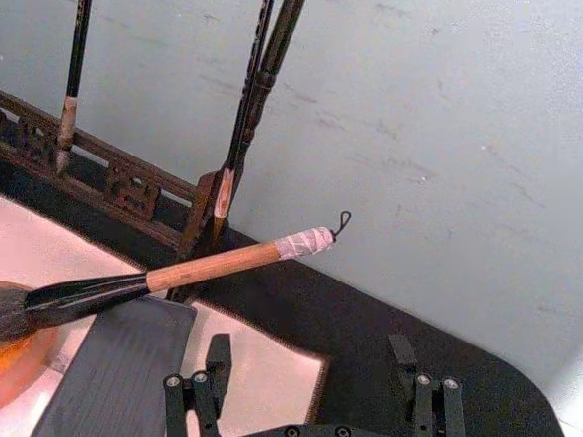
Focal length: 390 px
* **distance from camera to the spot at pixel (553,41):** 34.2 centimeters
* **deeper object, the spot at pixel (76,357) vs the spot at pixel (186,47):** the spot at pixel (186,47)
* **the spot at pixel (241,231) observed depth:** 49.5 centimeters
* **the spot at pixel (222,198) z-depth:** 28.3 centimeters
